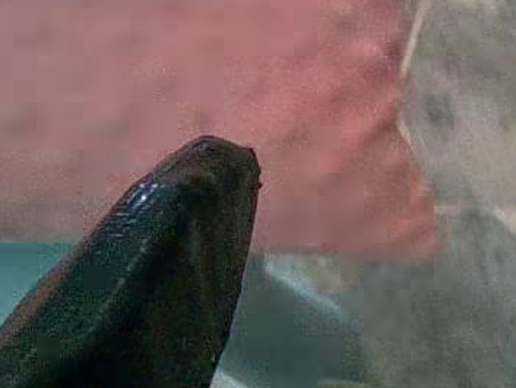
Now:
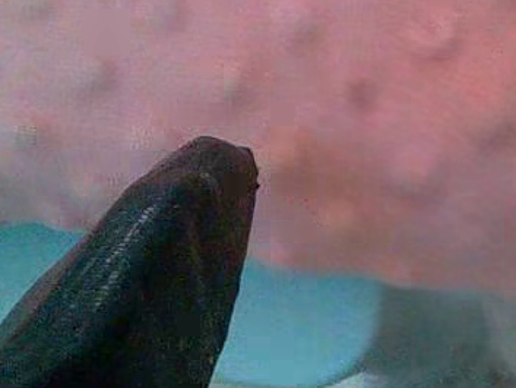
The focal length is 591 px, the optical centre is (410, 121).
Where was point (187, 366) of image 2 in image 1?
on the gripper
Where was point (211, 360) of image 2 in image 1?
on the gripper
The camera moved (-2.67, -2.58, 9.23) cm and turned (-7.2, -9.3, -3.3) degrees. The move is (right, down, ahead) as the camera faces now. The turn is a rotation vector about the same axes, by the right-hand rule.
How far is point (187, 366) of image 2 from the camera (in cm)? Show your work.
In image 1: it moves with the camera, so can't triangulate
Depth by eye ≈ 7.5 cm
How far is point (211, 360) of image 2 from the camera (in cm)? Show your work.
In image 1: it moves with the camera, so can't triangulate
Depth by eye ≈ 8.3 cm
